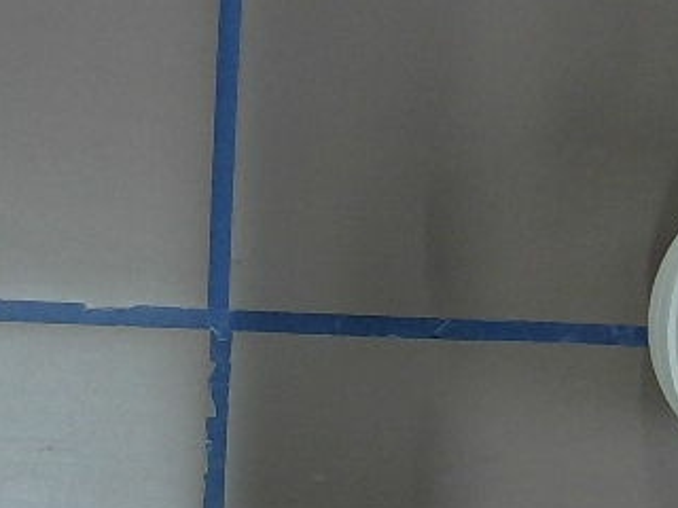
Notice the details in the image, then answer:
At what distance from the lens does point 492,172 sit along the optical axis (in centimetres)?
47.4

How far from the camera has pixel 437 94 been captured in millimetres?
469

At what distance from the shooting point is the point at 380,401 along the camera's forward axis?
47.7 centimetres

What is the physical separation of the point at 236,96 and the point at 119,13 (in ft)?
0.209

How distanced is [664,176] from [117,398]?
277 mm

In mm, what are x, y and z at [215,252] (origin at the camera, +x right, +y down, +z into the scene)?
(-58, -1, 464)

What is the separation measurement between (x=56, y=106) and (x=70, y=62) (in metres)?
0.021

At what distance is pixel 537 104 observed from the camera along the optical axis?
1.556ft

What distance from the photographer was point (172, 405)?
466 mm

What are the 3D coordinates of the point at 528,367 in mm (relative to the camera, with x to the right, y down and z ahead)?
(91, 55, 483)

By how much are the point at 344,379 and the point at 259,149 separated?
11.6 centimetres

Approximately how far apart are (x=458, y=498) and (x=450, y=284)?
0.346 ft

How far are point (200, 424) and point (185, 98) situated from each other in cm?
15.3

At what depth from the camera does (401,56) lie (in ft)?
1.529

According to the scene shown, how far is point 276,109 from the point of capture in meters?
0.462

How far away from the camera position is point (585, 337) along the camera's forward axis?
1.591 feet

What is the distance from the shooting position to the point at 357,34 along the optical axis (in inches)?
18.25

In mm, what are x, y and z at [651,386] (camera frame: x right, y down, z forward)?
(150, 64, 490)

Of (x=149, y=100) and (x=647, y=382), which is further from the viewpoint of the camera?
(x=647, y=382)
